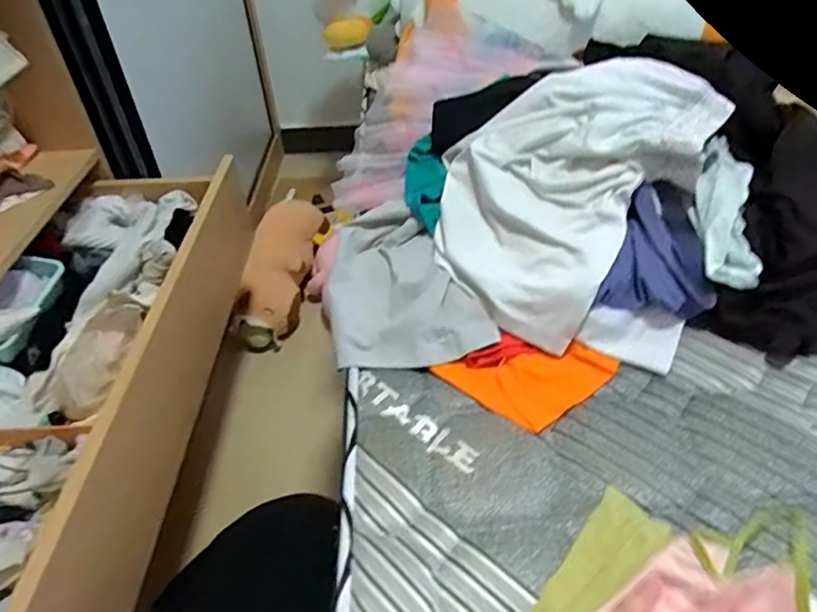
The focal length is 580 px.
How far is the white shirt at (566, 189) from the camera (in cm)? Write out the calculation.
Endpoints: (695, 74), (497, 325)
Real span ≈ 39.1 cm
Apparent span = √((695 - 497)² + (325 - 74)²) = 320 px
Distance from the camera = focal length × real span / apparent span = 580 × 39.1 / 320 = 70.9 cm
